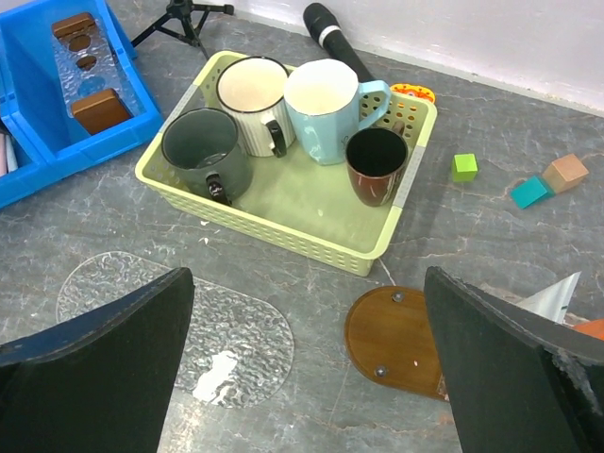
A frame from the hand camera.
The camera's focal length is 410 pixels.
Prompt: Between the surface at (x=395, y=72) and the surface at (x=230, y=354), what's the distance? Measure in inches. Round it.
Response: Estimated: 18 inches.

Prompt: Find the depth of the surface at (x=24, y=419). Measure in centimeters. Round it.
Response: About 6 centimeters.

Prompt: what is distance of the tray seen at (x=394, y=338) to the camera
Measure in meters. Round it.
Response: It's 0.41 meters away.

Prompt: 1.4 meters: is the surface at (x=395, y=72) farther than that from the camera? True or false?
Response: false

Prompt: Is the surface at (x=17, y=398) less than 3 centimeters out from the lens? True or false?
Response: false

